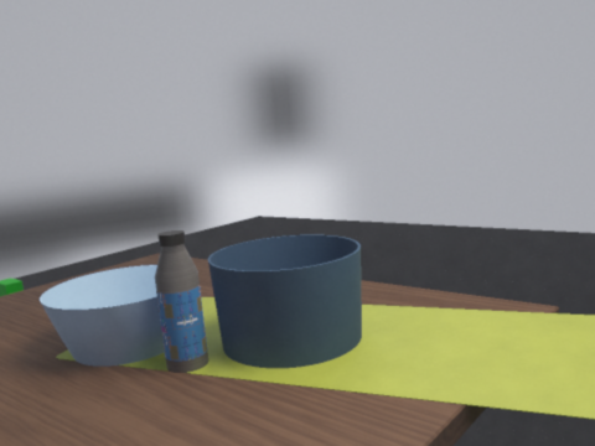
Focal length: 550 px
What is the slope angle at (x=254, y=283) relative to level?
Roughly 88 degrees.
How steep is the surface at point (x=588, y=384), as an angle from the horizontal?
Roughly 0 degrees.
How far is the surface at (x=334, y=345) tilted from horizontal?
Roughly 87 degrees.
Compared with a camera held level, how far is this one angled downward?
Roughly 10 degrees.
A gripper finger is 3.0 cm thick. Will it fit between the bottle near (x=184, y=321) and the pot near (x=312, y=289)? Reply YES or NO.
NO.
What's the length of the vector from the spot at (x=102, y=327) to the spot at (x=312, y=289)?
Roughly 25.4 cm.
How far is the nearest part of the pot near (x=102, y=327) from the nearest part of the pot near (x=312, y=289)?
Roughly 3.2 cm.
